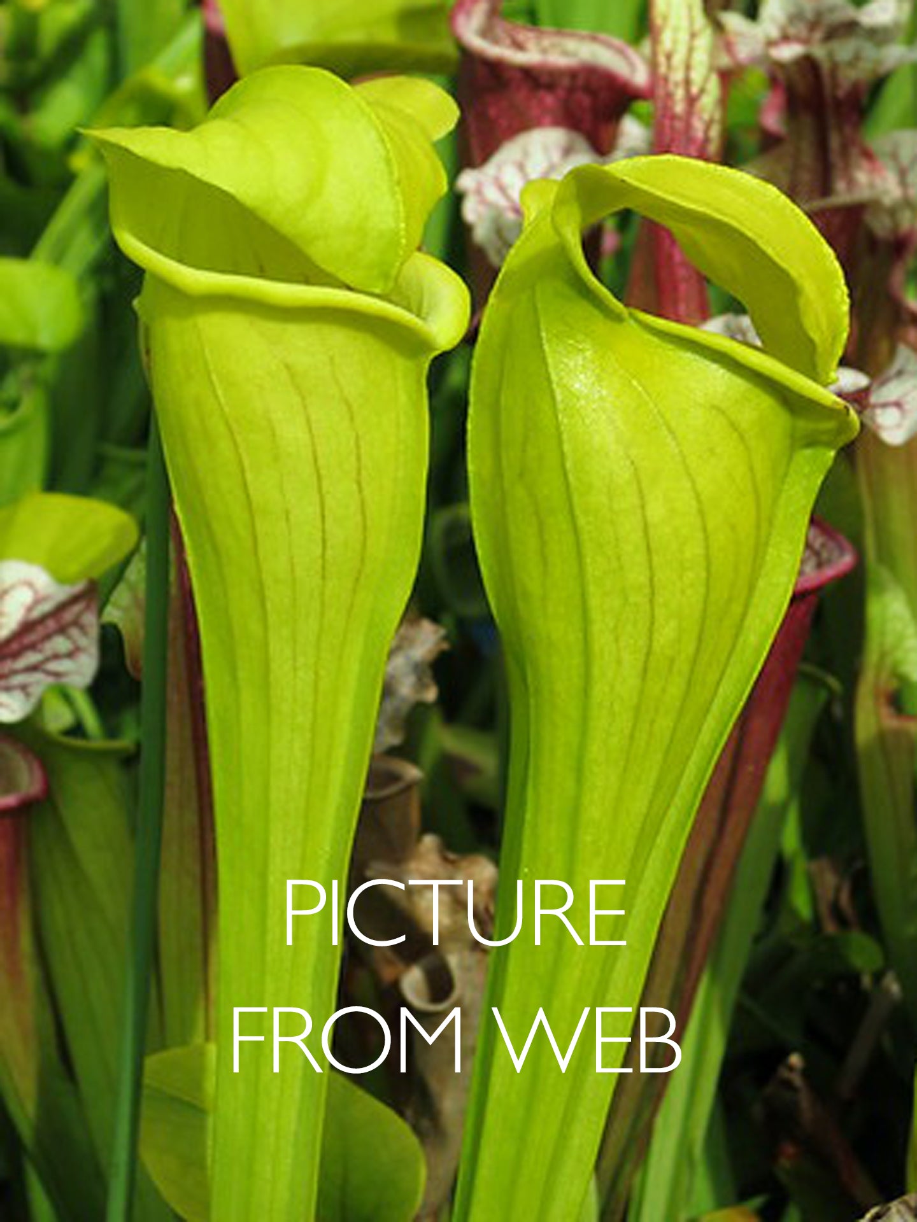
depth from camera for the green stem at 143,826
(Unit: centimeters) A rough figure will do.
Answer: 78 cm.
